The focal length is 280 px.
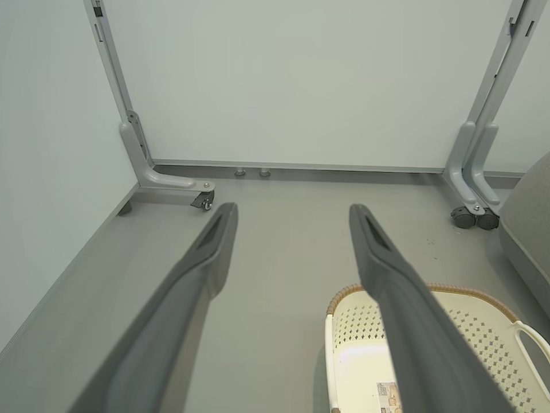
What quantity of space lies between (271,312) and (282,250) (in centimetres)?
16.6

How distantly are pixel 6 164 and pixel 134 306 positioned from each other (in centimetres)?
35.0

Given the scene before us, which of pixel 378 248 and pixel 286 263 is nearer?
pixel 378 248

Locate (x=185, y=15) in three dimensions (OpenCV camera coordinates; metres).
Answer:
(-0.210, -0.447, 0.635)

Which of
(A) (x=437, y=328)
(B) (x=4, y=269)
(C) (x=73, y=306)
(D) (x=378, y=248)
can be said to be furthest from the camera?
(C) (x=73, y=306)

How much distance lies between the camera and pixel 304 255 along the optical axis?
697 mm

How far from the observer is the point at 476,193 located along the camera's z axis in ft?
2.610

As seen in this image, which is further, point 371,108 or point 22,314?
point 371,108

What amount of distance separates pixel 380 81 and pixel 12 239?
32.91 inches

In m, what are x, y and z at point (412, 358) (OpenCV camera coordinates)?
(0.031, 0.034, 0.062)

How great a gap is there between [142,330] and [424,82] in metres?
0.842

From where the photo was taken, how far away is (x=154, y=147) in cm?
86.3

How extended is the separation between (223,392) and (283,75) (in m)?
0.703

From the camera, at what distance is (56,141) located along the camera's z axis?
50.9 cm

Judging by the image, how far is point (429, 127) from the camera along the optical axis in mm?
776

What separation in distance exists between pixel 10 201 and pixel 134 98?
0.441 meters

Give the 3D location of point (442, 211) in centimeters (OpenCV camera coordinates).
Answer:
(49.8, 1.6, 80.9)

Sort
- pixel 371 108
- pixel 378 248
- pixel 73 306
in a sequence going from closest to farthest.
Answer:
pixel 378 248
pixel 73 306
pixel 371 108

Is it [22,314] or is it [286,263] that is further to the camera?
[286,263]

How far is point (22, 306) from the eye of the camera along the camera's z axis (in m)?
0.470

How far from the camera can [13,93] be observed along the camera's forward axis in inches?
16.50

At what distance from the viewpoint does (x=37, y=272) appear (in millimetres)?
497

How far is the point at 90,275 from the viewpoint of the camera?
0.664 metres
